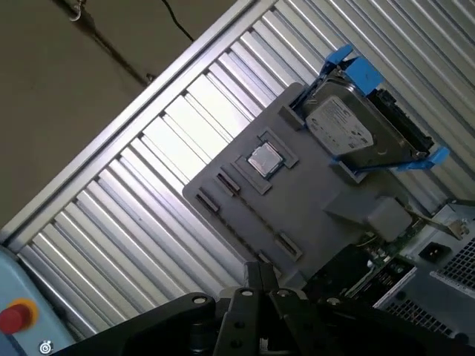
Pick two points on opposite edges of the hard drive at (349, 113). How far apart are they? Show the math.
True size ≈ 10.0 cm
Edge pixels: (320, 83), (399, 163)
Size in pixels = √((399 − 320)² + (163 − 83)²) = 112 px
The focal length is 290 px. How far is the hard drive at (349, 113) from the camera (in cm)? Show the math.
Depth = focal length × true size / size in pixels = 290 × 10.0 / 112 = 25.9 cm
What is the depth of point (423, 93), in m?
0.382
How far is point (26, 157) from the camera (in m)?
1.074
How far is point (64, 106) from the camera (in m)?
1.075
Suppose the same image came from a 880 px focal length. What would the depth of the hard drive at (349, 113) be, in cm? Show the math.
Depth = focal length × true size / size in pixels = 880 × 10.0 / 112 = 78.6 cm
